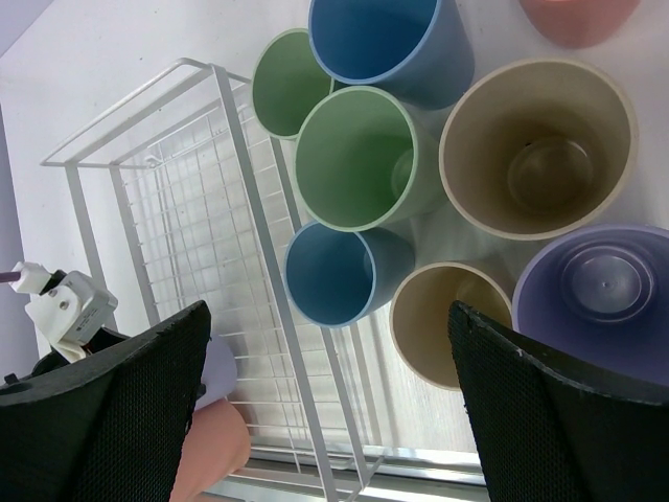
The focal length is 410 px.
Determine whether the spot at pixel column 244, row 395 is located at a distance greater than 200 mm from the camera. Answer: yes
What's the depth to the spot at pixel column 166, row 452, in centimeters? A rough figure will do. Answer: About 11 cm from the camera.
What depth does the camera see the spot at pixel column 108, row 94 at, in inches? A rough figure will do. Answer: Maybe 24 in.
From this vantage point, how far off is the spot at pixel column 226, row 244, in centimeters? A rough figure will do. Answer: Around 49 cm.
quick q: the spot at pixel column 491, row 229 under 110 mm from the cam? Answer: no
